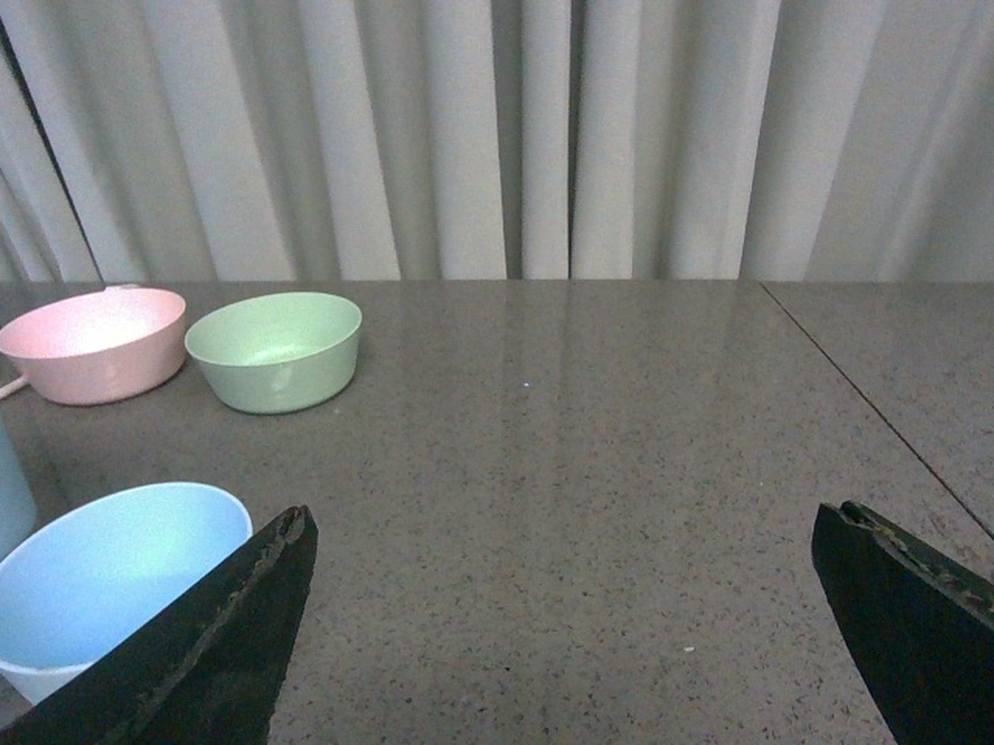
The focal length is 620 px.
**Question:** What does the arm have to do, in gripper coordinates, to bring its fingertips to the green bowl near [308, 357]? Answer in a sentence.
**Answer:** Shift 0.129 m left, 0.114 m down and 0.269 m forward.

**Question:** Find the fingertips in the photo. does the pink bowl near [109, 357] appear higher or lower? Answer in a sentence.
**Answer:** In the photo, the pink bowl near [109, 357] appears higher than the fingertips.

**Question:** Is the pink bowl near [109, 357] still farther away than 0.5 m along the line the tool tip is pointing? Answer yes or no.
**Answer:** No

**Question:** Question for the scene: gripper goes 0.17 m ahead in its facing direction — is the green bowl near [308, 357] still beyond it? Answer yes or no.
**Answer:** Yes

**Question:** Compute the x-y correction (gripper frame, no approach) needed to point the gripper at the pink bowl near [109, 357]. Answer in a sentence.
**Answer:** To center the pink bowl near [109, 357] on the tool axis, the gripper moves 0.265 m left and 0.121 m down.

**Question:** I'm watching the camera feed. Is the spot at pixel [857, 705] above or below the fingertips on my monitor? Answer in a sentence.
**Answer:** The spot at pixel [857, 705] appears below the fingertips in the camera image.

